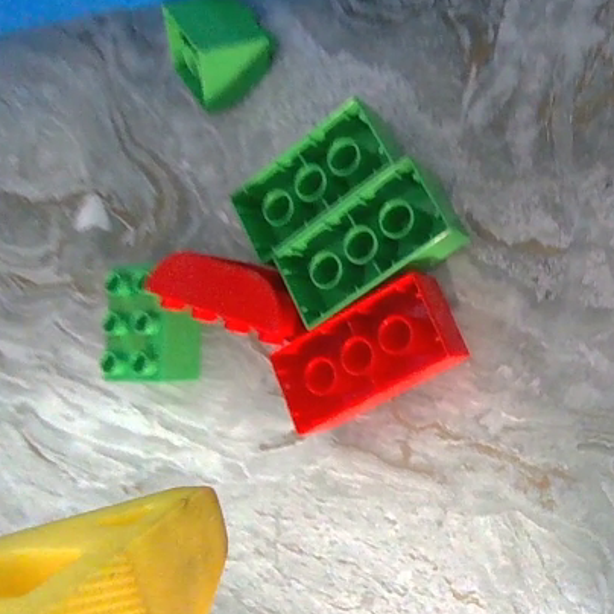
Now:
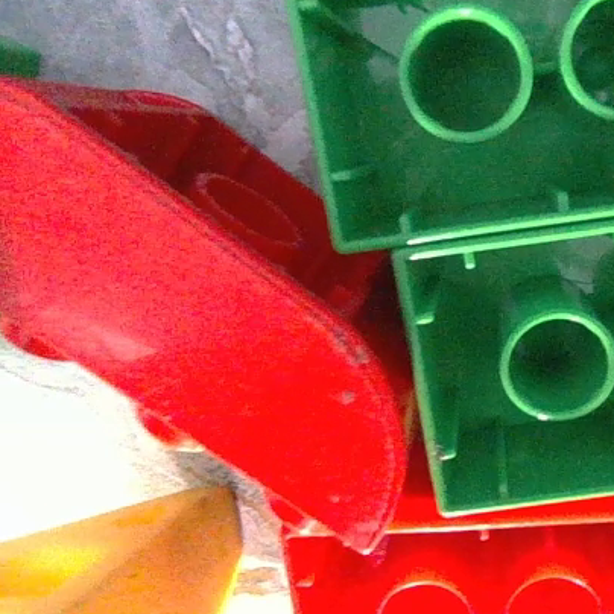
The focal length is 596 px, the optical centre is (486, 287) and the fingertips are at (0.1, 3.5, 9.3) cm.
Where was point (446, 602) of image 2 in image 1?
[324, 365]
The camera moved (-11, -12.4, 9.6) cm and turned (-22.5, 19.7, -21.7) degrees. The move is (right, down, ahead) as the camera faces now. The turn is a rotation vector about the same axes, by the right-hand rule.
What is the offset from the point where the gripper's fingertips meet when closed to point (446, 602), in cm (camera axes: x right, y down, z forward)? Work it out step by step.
In image 1: (324, 365)
Lens distortion: small
Corrected for the turn = (324, 365) rotated by (22.5, -19.7, 21.7) degrees = (84, -7)
Parallax in y = -7 - 602 = -609 px
Pixels from centre = -7 - 287 = -294 px
Depth = (focal length × move down - pixels from centre × move ahead) / parallax = (596 × (-12.4) - (-294) × 9.6) / (-609) = (-7390.4 - (-2822.4)) / (-609) = -4568 / (-609) = 7.5 cm
Right of the camera = (x - centre x) × depth / focal length = (446 - 486) × 7.5 / 596 = -0.5 cm
Down from the camera = (y - centre y) × depth / focal length = (602 - 287) × 7.5 / 596 = 4.0 cm
Offset = (right, down, depth) - fingertips = (-0.5, 4.0, 7.5) - (0.1, 3.5, 9.3) = (-0.6, 0.5, -1.8) cm
Between the fingers? yes
